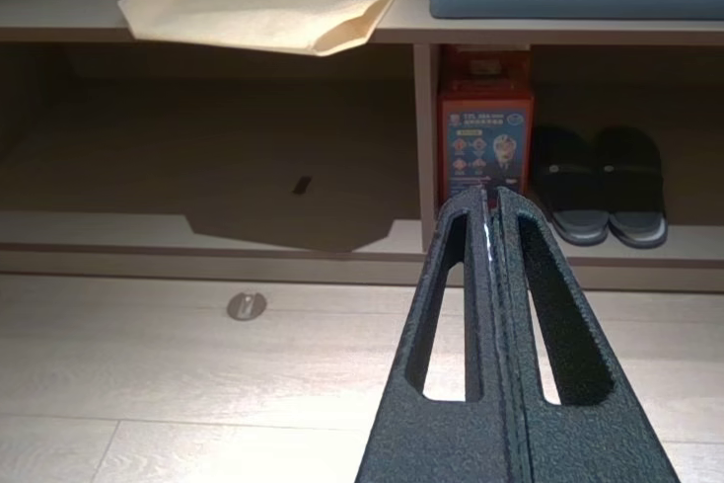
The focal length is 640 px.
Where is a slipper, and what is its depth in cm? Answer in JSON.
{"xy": [630, 164], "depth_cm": 104.2}
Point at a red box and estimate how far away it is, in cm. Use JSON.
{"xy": [485, 73], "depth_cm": 95.4}
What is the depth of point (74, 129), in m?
1.21
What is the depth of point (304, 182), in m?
1.08
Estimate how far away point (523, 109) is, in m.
0.92
